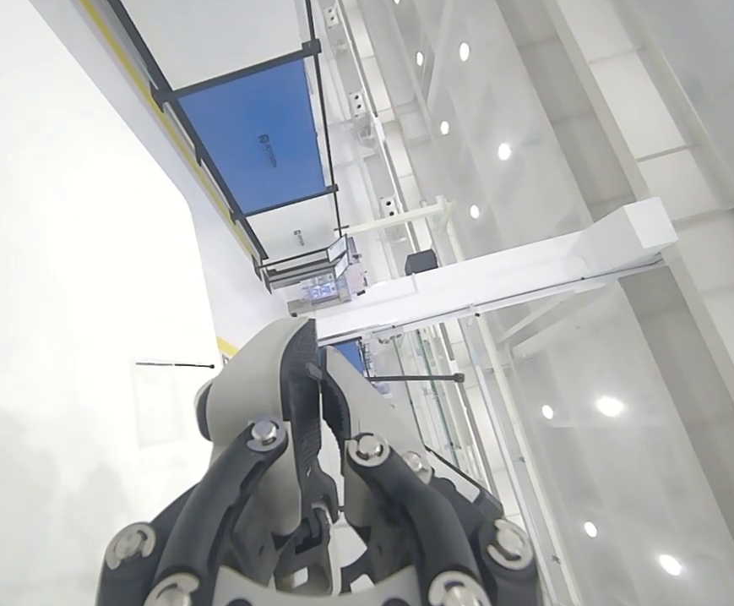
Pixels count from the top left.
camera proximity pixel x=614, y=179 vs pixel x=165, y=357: pixel x=165, y=357
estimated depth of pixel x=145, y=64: 6.7 feet
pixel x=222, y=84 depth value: 7.4 feet
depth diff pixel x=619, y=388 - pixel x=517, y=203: -3.6 feet
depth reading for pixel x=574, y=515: 14.7 feet
